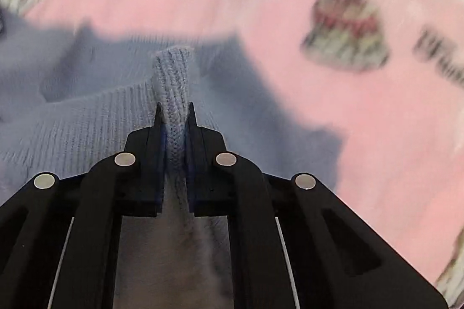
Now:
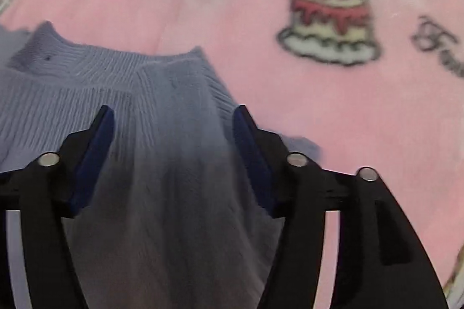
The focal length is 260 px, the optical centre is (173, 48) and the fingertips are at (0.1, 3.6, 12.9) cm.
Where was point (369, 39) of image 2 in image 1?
[379, 47]
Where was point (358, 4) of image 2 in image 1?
[370, 16]
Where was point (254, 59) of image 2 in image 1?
[283, 61]
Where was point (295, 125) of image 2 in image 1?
[318, 119]
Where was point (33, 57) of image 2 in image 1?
[77, 55]
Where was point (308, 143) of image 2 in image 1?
[330, 134]
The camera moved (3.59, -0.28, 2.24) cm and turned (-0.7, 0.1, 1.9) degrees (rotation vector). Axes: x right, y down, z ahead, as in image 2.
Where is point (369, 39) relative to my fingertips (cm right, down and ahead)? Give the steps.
Match in image 1: (379, 47)
Lens distortion: too large to triangulate
Estimated depth ≈ 17.6 cm
Right of the camera ≈ 16.8 cm
Down from the camera ≈ -0.8 cm
From the fingertips = (right, down, depth) − fingertips = (16.8, -0.8, 17.6) − (0.1, 3.6, 12.9) = (16.7, -4.4, 4.7) cm
Between the fingers? no
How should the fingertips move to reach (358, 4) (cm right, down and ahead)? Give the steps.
Match in image 1: (370, 16)
Lens distortion: too large to triangulate
Estimated depth ≈ 19.4 cm
Right of the camera ≈ 17.2 cm
Down from the camera ≈ -4.1 cm
From the fingertips = (right, down, depth) − fingertips = (17.2, -4.1, 19.4) − (0.1, 3.6, 12.9) = (17.1, -7.7, 6.5) cm
Between the fingers? no
